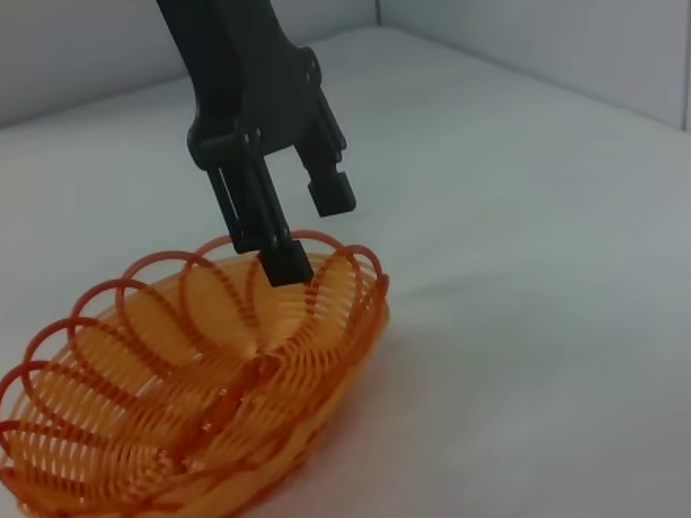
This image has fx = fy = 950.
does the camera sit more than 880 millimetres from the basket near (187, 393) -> nope
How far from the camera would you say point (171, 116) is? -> about 761 millimetres
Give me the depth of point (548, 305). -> about 443 millimetres
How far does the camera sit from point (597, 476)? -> about 340 millimetres
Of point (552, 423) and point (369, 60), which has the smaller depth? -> point (552, 423)
